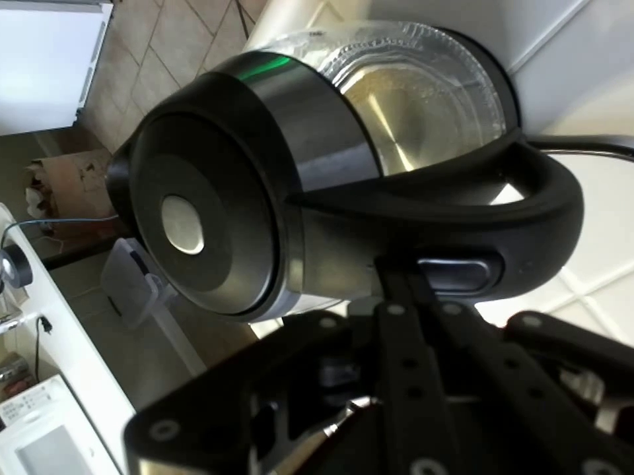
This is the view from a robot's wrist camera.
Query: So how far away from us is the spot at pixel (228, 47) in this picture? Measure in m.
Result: 1.78
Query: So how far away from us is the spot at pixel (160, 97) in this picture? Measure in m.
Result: 2.12
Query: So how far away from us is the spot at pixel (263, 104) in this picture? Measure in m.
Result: 0.19
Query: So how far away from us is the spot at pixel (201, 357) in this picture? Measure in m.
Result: 2.57
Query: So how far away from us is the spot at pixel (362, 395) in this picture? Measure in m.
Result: 0.13
